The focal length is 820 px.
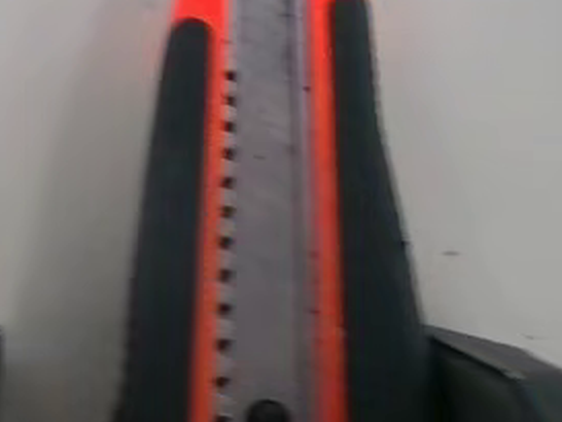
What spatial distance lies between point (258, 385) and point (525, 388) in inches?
1.04

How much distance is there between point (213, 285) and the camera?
93 millimetres

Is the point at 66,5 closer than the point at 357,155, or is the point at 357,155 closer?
the point at 357,155

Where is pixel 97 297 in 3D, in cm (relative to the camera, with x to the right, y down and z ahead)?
(-2.2, 1.0, 9.5)

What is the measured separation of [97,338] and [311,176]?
0.033 metres

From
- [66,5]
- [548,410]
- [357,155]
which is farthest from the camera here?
[66,5]

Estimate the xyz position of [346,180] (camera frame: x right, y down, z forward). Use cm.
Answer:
(0.8, -0.3, 10.2)

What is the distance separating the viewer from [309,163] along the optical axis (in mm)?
104

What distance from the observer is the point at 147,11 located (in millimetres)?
126

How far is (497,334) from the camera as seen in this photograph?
0.315 ft

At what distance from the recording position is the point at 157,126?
0.347ft

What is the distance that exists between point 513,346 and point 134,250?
44 mm

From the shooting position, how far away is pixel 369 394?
0.283ft

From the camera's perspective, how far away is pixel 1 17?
124mm

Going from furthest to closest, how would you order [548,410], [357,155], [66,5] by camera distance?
[66,5]
[357,155]
[548,410]

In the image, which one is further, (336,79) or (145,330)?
(336,79)

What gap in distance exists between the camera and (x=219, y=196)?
0.332 feet

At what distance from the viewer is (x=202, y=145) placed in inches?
4.05

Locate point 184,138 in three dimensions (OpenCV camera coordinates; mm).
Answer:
(-12, -9, 103)

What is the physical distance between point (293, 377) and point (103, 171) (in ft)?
0.127

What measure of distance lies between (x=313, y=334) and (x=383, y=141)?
0.030 metres

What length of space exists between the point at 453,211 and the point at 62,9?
6.5cm

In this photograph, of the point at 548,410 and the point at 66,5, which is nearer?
the point at 548,410
